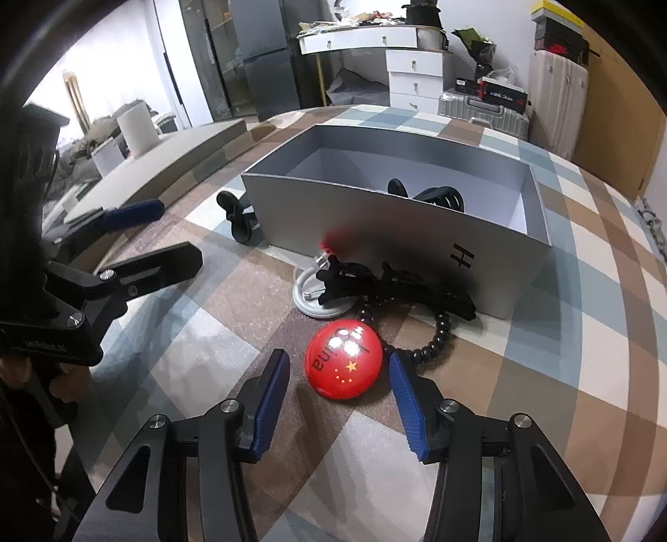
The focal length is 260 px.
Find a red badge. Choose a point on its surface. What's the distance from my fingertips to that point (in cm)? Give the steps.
Where the fingertips would meet: pixel (343, 360), depth ≈ 12.9 cm
Red badge: pixel (344, 354), depth ≈ 12.2 cm
Ahead = object depth - fingertip depth = 12.2 - 12.9 = -0.7 cm
Right of the fingertips ≈ 0.0 cm
Down from the fingertips ≈ -0.5 cm
Straight-line distance = √(ahead² + right² + down²) = √((-0.7)² + 0.0² + (-0.5)²) = 0.9 cm
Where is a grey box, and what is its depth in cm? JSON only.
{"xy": [316, 191], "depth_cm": 13.2}
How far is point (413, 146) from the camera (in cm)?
17.4
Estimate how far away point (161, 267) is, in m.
0.095
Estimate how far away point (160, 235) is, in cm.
23.2
